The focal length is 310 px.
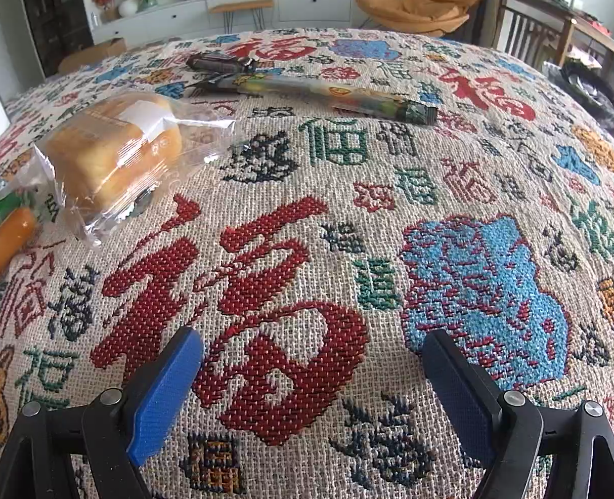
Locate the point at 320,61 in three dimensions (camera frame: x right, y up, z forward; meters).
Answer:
(0.014, 0.197, 0.285)

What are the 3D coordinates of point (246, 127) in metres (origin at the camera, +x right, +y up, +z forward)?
(-0.040, 0.079, 0.189)

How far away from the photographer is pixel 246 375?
0.104m

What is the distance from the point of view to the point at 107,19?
6.007ft

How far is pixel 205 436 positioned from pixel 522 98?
1.342 feet

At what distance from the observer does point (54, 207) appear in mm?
161

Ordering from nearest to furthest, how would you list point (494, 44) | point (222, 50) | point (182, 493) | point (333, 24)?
point (182, 493)
point (222, 50)
point (494, 44)
point (333, 24)

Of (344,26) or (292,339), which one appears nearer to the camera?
(292,339)

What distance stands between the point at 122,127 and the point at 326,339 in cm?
13.7

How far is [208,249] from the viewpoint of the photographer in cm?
13.8

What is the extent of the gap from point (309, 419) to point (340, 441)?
1.3 centimetres

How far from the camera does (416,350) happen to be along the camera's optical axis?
10.8 centimetres

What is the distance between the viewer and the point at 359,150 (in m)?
0.179

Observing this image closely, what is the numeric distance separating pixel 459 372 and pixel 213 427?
0.267 ft

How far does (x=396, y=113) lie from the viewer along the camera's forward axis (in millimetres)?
193

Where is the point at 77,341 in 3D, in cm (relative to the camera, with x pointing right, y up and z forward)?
(-10.3, -4.1, 10.7)

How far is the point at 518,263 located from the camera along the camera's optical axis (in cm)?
12.9

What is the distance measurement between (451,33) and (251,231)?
226.8 cm

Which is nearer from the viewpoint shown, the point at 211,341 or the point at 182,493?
the point at 182,493

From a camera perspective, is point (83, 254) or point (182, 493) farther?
point (83, 254)

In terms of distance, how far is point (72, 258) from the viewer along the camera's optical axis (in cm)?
13.5

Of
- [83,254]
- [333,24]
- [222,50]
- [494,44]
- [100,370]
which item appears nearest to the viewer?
[100,370]

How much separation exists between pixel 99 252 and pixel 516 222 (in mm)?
226
